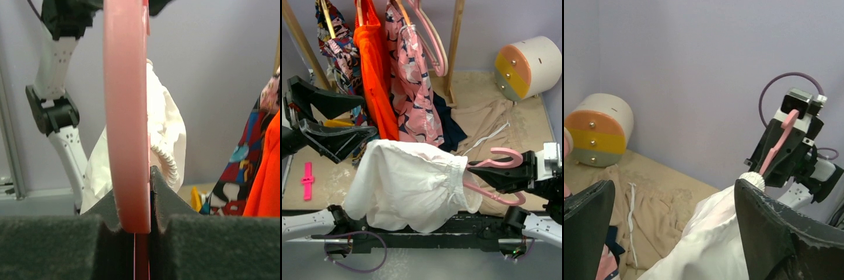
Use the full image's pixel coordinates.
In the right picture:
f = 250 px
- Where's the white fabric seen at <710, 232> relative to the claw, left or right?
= right
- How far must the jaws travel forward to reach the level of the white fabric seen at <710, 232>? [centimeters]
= 0.6
